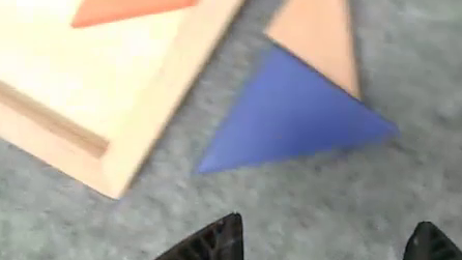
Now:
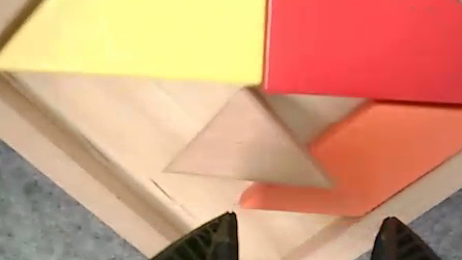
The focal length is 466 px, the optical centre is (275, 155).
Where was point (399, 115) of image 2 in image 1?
out of view
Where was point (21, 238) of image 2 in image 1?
out of view
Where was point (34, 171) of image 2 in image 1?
out of view
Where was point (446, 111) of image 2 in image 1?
out of view
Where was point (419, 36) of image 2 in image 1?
out of view
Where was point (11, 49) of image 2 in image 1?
out of view
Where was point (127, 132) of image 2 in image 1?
out of view
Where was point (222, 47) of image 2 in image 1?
out of view
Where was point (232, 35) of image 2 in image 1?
out of view
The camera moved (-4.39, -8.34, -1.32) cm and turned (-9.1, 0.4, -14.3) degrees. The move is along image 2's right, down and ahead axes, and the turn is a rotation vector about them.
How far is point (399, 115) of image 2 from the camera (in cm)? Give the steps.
In image 1: out of view, so can't triangulate
Depth ≈ 12.3 cm
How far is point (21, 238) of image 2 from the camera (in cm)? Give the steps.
In image 1: out of view, so can't triangulate
Depth ≈ 15.2 cm
